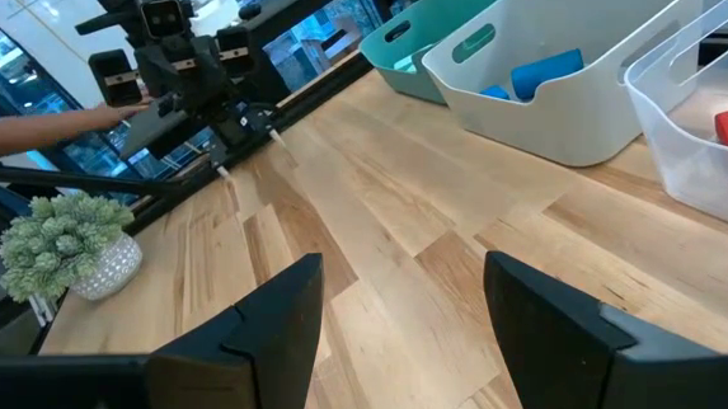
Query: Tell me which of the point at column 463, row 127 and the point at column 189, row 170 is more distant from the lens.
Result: The point at column 189, row 170.
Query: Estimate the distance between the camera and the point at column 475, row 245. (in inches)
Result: Approx. 11.7 inches.
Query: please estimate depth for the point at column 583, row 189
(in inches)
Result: Approx. 11.2 inches.
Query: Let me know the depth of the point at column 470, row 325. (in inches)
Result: Approx. 9.8 inches.
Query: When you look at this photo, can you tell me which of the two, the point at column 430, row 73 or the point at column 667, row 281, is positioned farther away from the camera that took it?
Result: The point at column 430, row 73.
